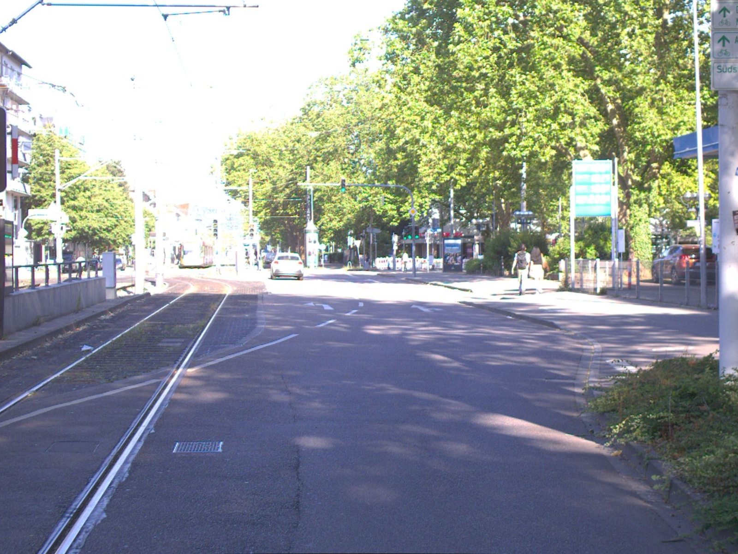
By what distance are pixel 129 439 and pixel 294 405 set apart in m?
3.33

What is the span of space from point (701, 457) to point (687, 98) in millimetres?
56963

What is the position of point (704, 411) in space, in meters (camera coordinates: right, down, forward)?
(2.48, 0.98, 11.73)

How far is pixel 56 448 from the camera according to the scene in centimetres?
1256

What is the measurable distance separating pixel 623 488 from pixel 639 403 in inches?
140

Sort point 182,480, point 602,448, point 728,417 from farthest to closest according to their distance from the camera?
point 602,448 → point 728,417 → point 182,480

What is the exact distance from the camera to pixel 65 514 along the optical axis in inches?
369

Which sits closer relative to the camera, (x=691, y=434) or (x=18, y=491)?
(x=18, y=491)

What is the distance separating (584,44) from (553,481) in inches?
2176

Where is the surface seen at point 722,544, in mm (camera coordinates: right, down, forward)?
(1871, 1408, 8396)

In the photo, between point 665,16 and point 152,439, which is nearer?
point 152,439

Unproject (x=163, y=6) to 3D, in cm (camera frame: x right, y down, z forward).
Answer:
(-322, -420, 2467)

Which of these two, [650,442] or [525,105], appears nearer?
[650,442]

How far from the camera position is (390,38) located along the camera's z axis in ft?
226

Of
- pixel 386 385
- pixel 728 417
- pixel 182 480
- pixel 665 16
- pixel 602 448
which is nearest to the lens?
pixel 182 480

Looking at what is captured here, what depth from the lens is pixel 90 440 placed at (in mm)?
12899

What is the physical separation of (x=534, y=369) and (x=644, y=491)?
35.8 ft

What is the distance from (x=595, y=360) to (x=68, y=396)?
9.23m

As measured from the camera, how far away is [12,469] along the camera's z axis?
11319 mm

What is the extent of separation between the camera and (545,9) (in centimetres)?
6350

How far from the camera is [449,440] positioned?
13.3m

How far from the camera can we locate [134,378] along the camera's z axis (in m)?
18.9

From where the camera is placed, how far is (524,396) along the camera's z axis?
17.6 meters
